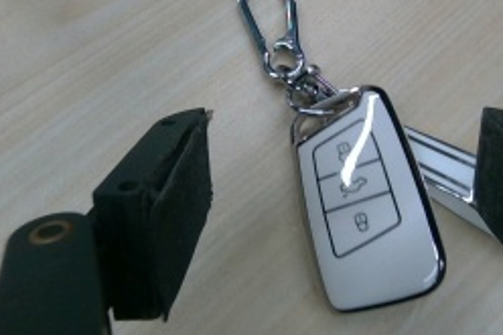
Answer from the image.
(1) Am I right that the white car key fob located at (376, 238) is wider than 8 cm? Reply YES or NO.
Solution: NO
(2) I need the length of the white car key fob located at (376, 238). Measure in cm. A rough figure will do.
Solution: The estimated length of the white car key fob located at (376, 238) is 6 cm.
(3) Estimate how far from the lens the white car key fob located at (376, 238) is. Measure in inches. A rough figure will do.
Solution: From the viewpoint of this photo, the white car key fob located at (376, 238) is 5 in away.
